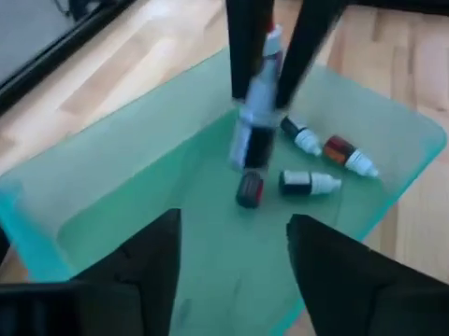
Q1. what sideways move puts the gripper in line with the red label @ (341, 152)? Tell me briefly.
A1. Estimate: 10.2 centimetres right.

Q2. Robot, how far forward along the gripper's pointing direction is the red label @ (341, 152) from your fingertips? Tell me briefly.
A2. 15.3 centimetres forward.

